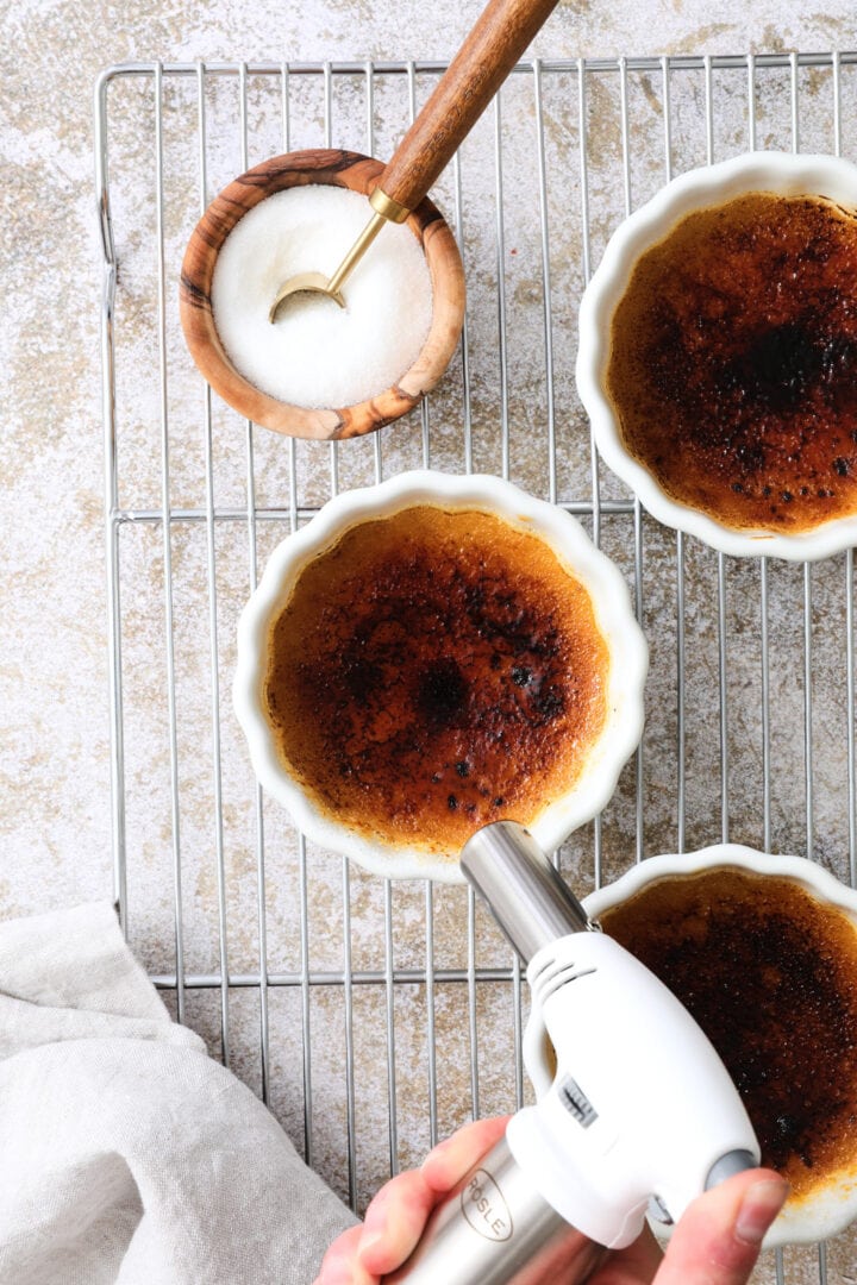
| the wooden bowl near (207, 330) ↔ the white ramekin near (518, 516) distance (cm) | 11 |
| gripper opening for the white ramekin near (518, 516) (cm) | 12 |
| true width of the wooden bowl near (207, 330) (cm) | 8 |
